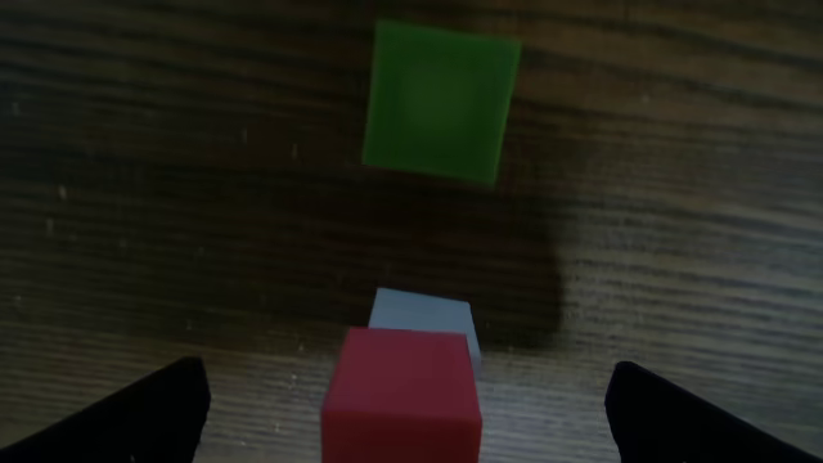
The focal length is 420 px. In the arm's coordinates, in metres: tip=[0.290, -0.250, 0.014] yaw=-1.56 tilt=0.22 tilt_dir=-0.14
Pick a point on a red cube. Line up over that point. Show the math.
Red cube: pixel (401, 412)
Spot straight below the gripper: (405, 338)
Offset right in the image ≈ 0.000 m
Offset up in the image ≈ 0.015 m (measured in the arm's xy plane; from this camera angle, the point appears below the landing spot)
Image right, in the arm's axes = (cos(yaw), sin(yaw)) = (cos(-1.56), sin(-1.56)) = (0.011, -1.000)
Image up, in the arm's axes = (-sin(yaw), cos(yaw)) = (1.000, 0.011)
Move = offset right × image right + offset up × image up = 0.000 × (0.011, -1.000) + 0.015 × (1.000, 0.011) = (0.015, 0.000) m
New position = tip + move = (0.290, -0.250) + (0.015, 0.000) = (0.305, -0.250) m
Distance to move = √(0.015² + 0.000²) = 0.015 m
Lined up to begin with (within 0.02 m)? 0.015 < 0.02, so yes
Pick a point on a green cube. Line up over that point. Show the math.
Green cube: pixel (441, 99)
Spot straight below the gripper: (405, 338)
Offset right in the image ≈ 0.007 m
Offset up in the image ≈ 0.063 m
Image right, in the arm's axes = (cos(yaw), sin(yaw)) = (cos(-1.56), sin(-1.56)) = (0.011, -1.000)
Image up, in the arm's axes = (-sin(yaw), cos(yaw)) = (1.000, 0.011)
Move = offset right × image right + offset up × image up = 0.007 × (0.011, -1.000) + 0.063 × (1.000, 0.011) = (0.063, -0.006) m
New position = tip + move = (0.290, -0.250) + (0.063, -0.006) = (0.353, -0.256) m
Distance to move = √(0.063² + (-0.006)²) = 0.063 m
Lined up to begin with (within 0.02 m)? 0.063 ≥ 0.02, so no
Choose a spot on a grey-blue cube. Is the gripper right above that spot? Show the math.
Grey-blue cube: pixel (425, 315)
Spot straight below the gripper: (405, 338)
Offset right in the image ≈ 0.005 m
Offset up in the image ≈ 0.010 m
Image right, in the arm's axes = (cos(yaw), sin(yaw)) = (cos(-1.56), sin(-1.56)) = (0.011, -1.000)
Image up, in the arm's axes = (-sin(yaw), cos(yaw)) = (1.000, 0.011)
Move = offset right × image right + offset up × image up = 0.005 × (0.011, -1.000) + 0.010 × (1.000, 0.011) = (0.010, -0.005) m
New position = tip + move = (0.290, -0.250) + (0.010, -0.005) = (0.300, -0.255) m
Distance to move = √(0.010² + (-0.005)²) = 0.011 m
Lined up (within 0.02 m)? 0.011 < 0.02, so yes
